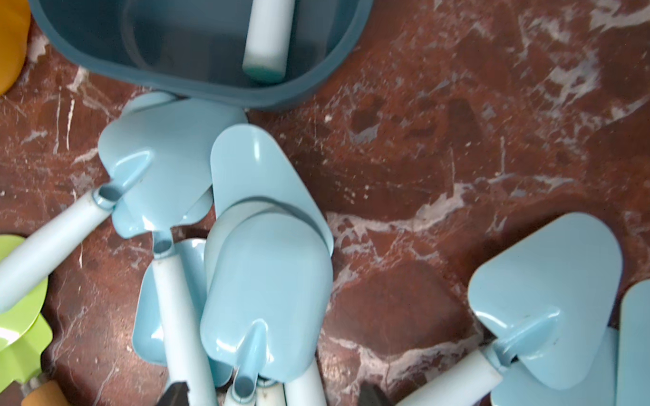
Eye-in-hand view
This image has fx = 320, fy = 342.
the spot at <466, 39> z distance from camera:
8 inches
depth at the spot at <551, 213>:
8 inches
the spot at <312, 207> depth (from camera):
7 inches
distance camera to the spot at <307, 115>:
8 inches
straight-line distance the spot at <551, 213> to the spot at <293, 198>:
6 inches
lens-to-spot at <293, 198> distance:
8 inches
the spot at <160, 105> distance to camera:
8 inches
